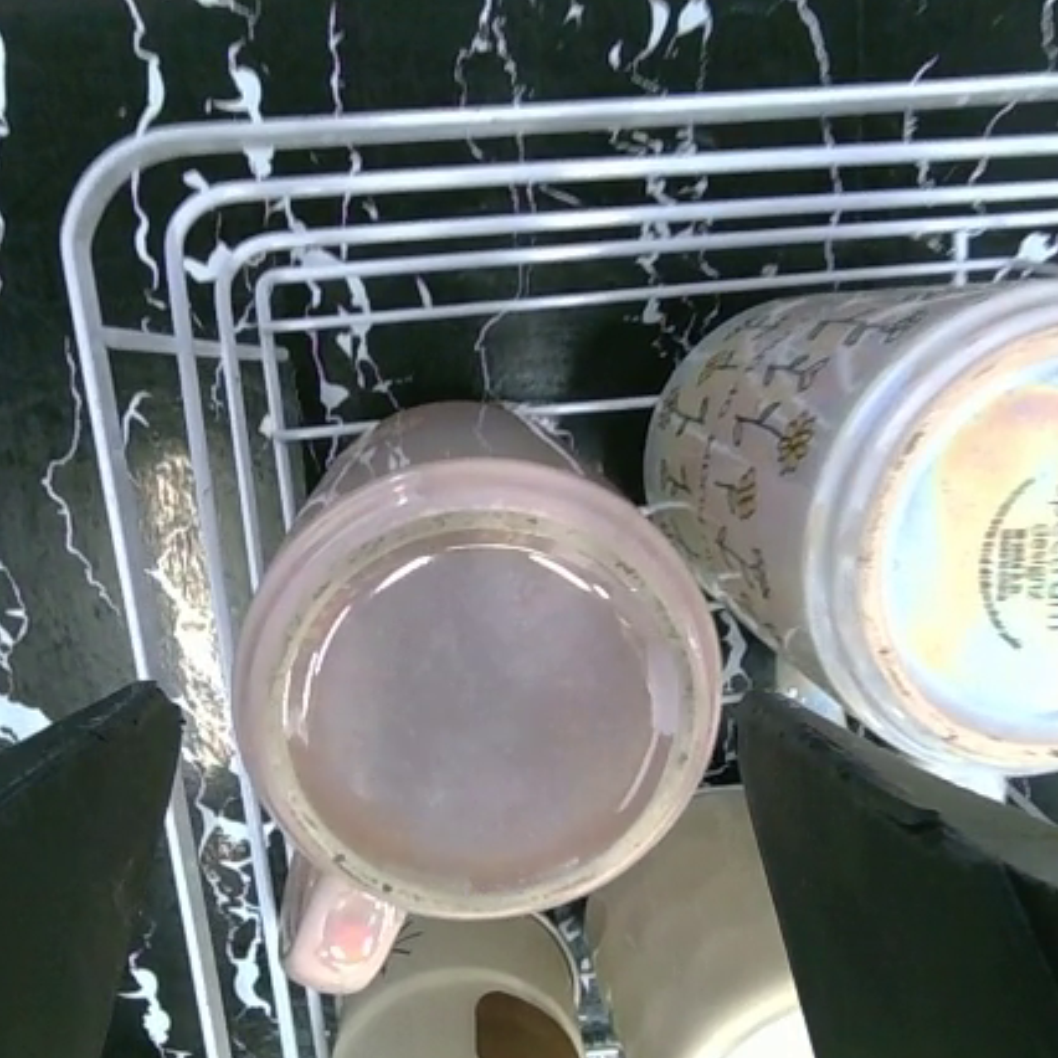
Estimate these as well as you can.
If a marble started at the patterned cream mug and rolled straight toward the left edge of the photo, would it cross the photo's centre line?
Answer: yes
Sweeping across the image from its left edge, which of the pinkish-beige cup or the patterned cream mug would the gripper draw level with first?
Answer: the pinkish-beige cup
